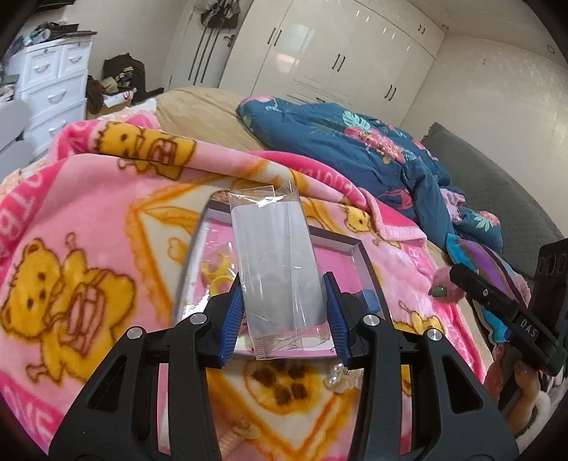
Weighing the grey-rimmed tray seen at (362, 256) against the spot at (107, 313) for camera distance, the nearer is the spot at (107, 313).
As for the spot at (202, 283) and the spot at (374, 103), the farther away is the spot at (374, 103).
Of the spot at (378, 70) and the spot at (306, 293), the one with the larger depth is the spot at (378, 70).
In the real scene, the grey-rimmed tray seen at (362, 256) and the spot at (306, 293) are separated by 33.8 centimeters, point to point.
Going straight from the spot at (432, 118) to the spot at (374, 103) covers 78.8 centimeters.
